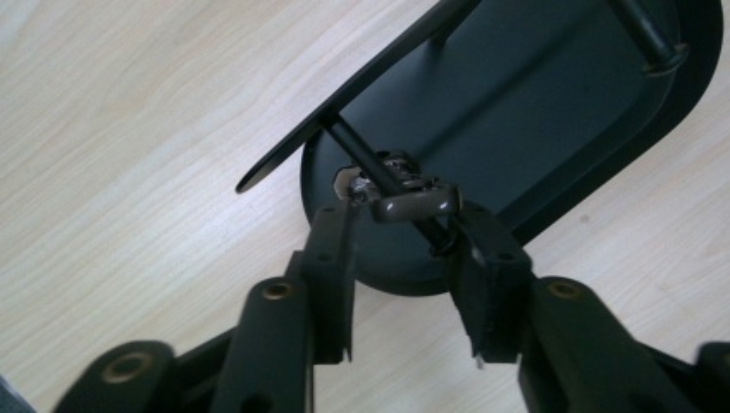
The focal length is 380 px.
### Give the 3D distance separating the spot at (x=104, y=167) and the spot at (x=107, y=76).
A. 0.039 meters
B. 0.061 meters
B

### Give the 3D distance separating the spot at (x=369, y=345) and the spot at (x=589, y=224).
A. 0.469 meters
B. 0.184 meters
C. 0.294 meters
B

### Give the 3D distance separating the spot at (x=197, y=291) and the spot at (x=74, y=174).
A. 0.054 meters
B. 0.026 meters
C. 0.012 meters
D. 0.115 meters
D

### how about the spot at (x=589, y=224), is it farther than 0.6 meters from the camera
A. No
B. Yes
A

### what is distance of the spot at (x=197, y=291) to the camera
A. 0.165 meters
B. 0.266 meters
B

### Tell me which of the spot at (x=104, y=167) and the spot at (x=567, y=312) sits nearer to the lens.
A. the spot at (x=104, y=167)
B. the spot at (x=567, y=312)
B

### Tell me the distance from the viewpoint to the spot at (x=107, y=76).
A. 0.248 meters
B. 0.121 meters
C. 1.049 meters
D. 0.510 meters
A

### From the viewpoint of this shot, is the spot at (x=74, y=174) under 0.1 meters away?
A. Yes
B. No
B

